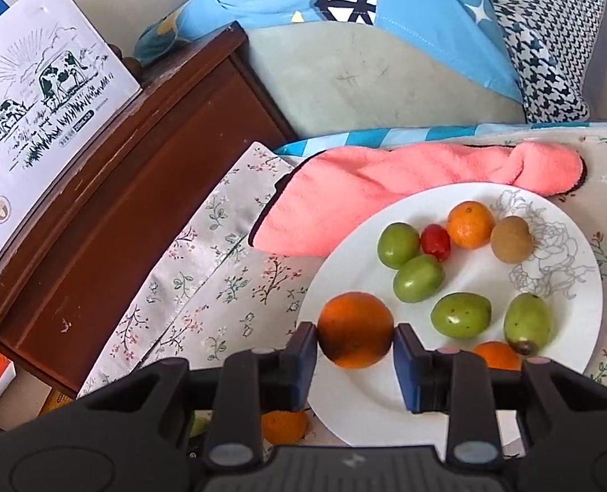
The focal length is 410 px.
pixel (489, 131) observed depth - 35.2 cm
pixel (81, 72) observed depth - 40.9 cm
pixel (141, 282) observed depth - 45.3 cm
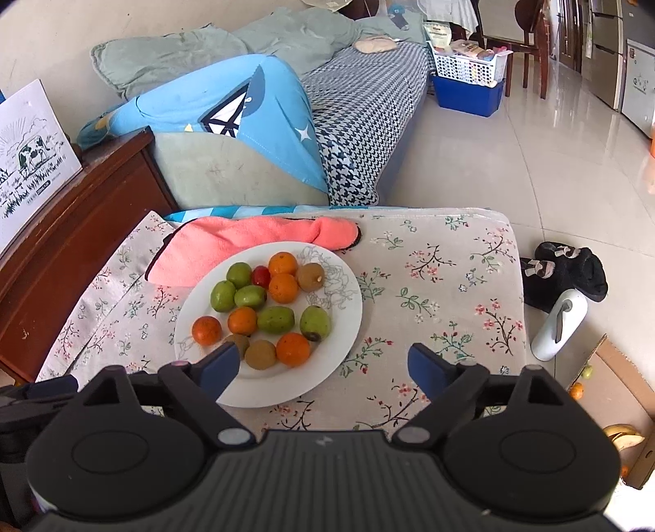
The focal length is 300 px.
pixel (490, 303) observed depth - 27.3 cm
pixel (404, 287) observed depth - 31.1 cm
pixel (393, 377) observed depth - 24.8 cm
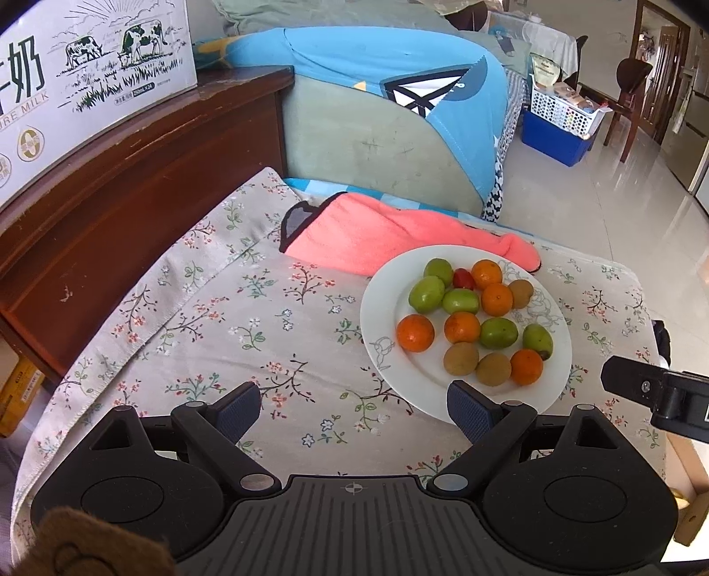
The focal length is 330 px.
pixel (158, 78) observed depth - 25.9 cm
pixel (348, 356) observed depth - 27.7 cm
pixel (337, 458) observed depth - 22.2 cm
